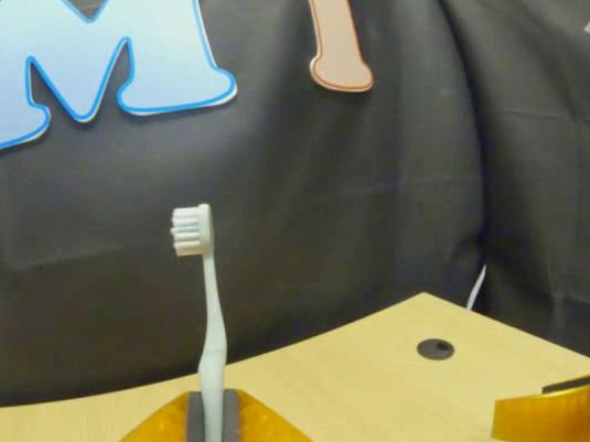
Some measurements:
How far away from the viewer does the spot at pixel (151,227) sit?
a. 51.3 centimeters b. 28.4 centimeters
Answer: a.
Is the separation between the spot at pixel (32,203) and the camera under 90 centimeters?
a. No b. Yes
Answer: b.
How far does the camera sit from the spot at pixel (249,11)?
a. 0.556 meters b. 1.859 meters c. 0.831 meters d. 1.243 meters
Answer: a.
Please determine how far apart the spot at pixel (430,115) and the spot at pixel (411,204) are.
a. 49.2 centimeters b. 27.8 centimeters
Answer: b.
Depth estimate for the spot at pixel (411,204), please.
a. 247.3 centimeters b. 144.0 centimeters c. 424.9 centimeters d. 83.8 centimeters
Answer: d.
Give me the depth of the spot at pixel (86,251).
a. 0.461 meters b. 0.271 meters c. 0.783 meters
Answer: a.
